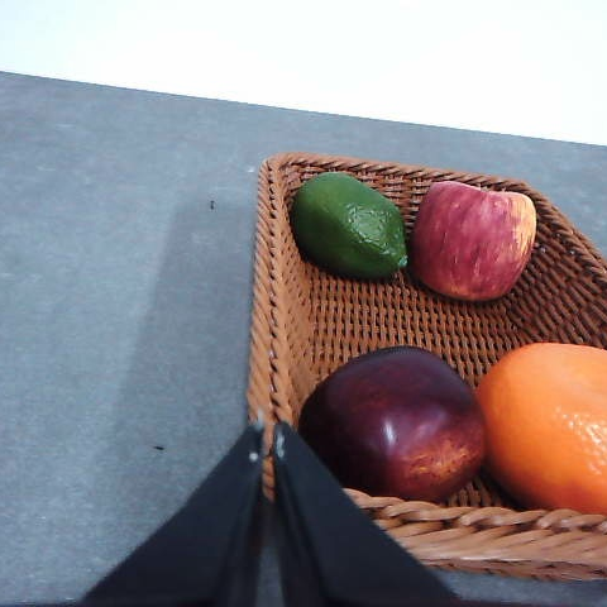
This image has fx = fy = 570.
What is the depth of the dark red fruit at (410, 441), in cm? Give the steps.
Real size: about 5.9 cm
Edge pixels: (346, 363), (453, 493)
Size in the image = sqrt((453 - 346)^2 + (493 - 363)^2) = 168 px
Distance from the camera = focal length * real size / size in the image = 570 * 5.9 / 168 = 20.0 cm
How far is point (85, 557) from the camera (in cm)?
21.5
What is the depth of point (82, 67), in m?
0.666
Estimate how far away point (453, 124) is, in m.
0.713
